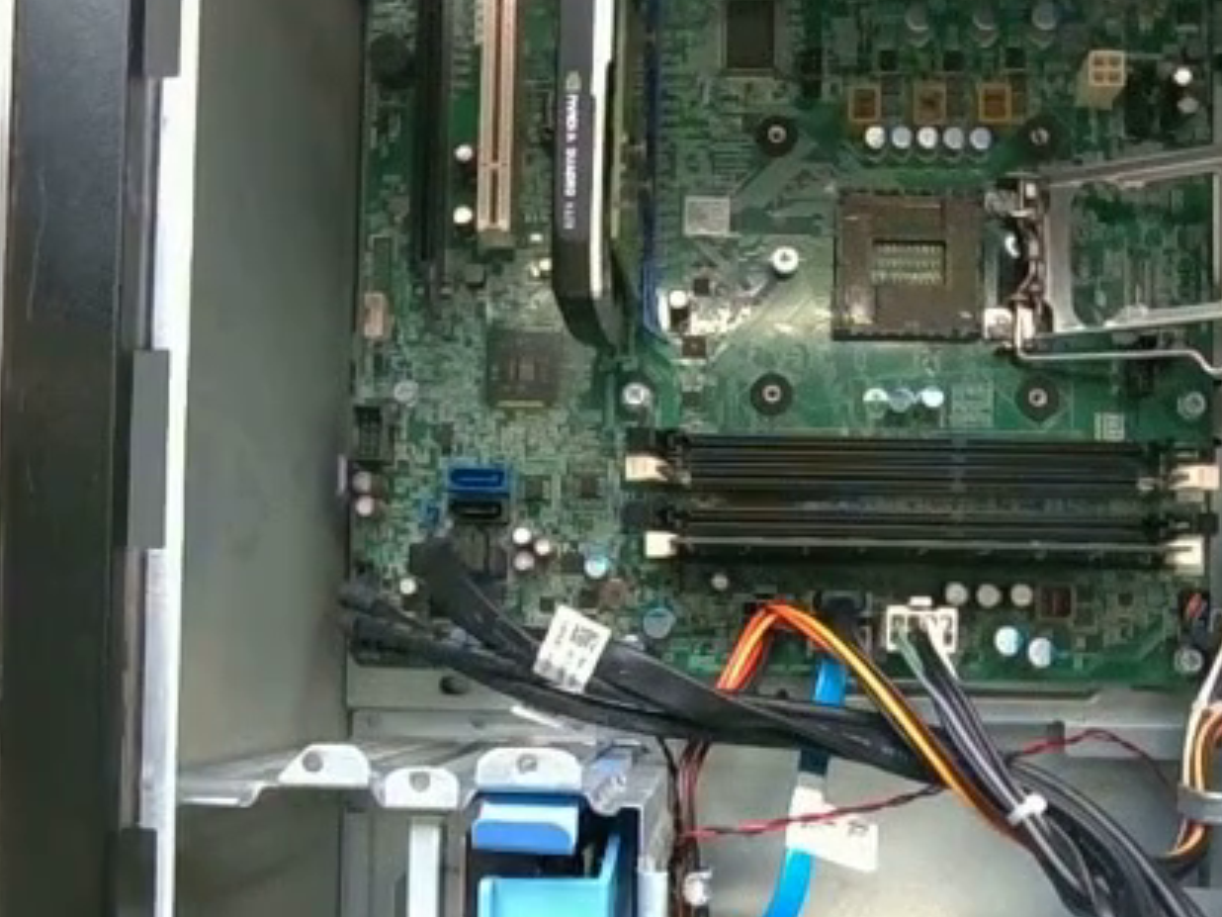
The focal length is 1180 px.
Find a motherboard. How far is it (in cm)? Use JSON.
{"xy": [707, 259], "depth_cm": 33.6}
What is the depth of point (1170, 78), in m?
0.329
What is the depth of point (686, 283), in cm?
33.6
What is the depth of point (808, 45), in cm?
33.6
